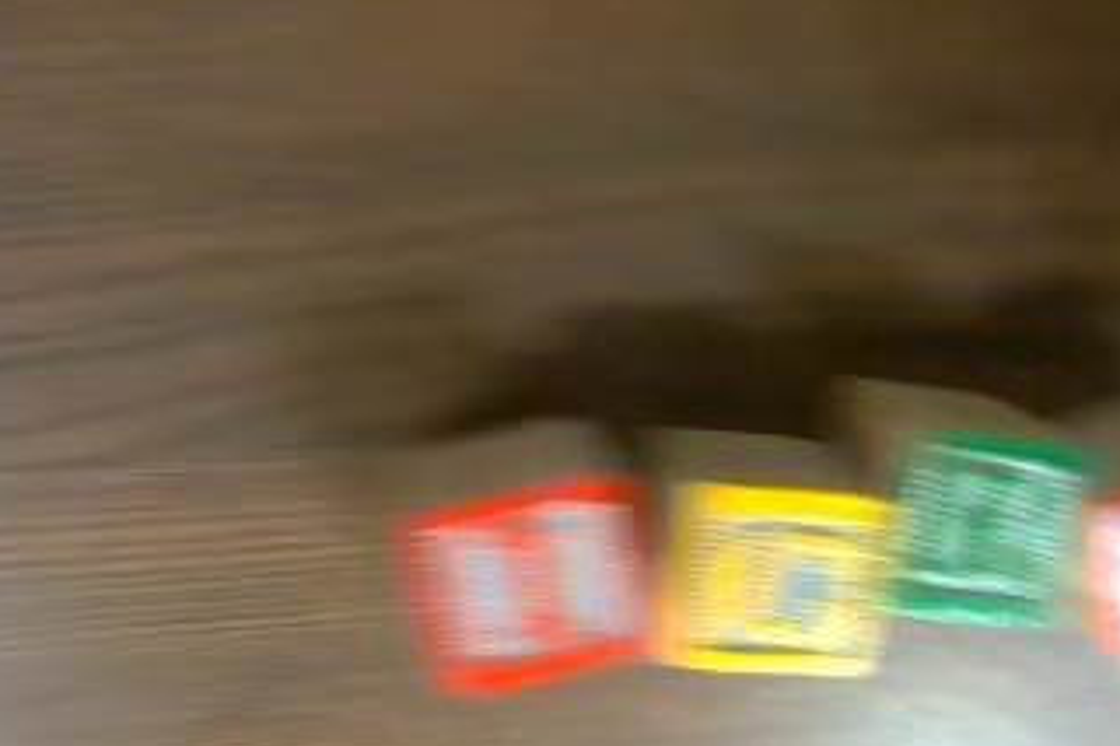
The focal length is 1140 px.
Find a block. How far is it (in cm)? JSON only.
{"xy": [778, 537], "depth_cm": 16.8}
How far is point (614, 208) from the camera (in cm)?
17.5
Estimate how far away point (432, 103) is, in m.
0.165
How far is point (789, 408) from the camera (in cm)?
19.1
